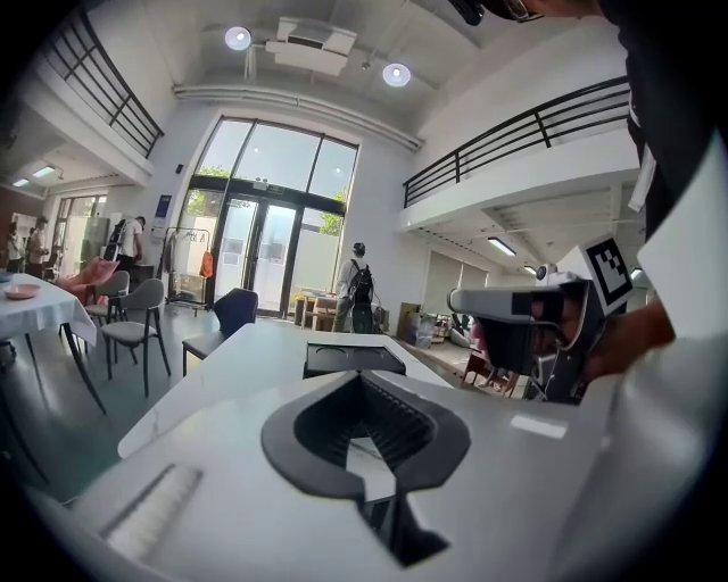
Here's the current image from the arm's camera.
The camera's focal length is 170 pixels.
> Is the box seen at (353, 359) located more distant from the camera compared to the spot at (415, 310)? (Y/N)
N
